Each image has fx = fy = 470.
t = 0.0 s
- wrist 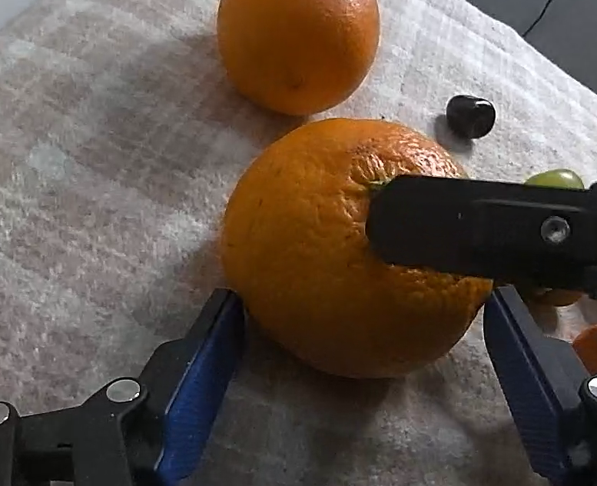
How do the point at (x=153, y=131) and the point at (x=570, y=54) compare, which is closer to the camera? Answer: The point at (x=153, y=131) sits closer.
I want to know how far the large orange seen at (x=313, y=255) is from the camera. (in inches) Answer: It's roughly 4.0 in from the lens.
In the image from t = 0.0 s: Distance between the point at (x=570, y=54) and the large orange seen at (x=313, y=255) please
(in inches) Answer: Just about 25.9 in.
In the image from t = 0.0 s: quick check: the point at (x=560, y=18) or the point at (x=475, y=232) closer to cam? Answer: Looks like the point at (x=475, y=232).
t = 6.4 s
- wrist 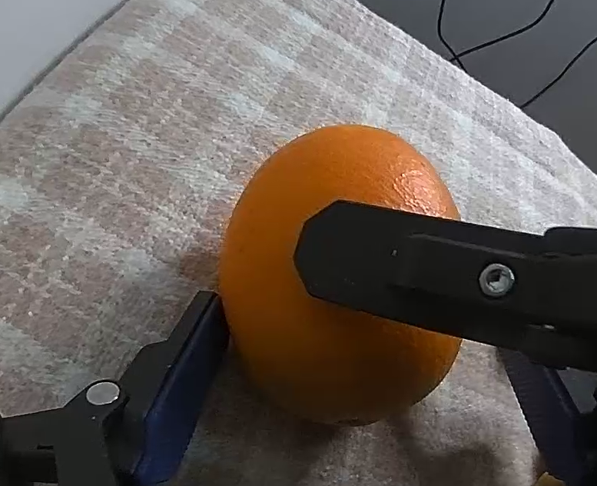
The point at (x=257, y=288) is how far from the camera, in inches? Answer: Roughly 4.0 in from the viewpoint.
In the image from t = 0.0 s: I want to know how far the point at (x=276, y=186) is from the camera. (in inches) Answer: The depth is 4.2 in.
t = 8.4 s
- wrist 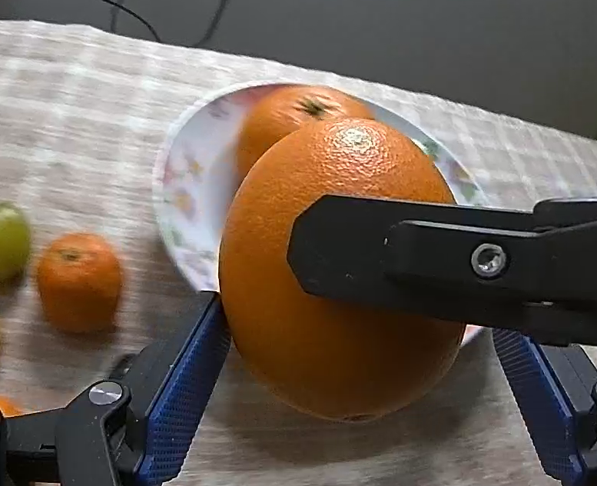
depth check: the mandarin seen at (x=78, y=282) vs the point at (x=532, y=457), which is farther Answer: The point at (x=532, y=457) is more distant.
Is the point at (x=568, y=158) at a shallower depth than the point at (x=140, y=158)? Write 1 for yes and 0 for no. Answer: 0
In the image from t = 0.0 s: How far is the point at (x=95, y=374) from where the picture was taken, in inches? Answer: Approximately 4.3 in.
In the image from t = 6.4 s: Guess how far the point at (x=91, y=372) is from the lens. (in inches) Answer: 4.3 in from the camera.
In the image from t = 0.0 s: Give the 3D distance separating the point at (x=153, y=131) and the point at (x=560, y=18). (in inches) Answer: Somewhere around 24.0 in.
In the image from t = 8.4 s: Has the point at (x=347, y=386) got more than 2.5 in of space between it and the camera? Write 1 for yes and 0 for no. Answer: 1
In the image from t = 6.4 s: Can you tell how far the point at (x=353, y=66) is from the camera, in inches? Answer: I'd estimate 8.6 in.
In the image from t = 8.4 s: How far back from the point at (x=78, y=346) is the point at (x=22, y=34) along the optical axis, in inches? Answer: It's 3.8 in farther away.
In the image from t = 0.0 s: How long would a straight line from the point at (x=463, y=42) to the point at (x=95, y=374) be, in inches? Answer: It's about 11.1 in.
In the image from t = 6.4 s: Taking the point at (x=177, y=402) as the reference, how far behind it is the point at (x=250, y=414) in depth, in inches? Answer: Just about 1.3 in.
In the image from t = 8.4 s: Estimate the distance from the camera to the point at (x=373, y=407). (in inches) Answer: 4.0 in or so.
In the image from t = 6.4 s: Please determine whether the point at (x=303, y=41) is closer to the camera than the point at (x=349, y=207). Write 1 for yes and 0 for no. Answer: 0
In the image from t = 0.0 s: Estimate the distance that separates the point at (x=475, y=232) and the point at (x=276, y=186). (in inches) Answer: Looks like 1.9 in.
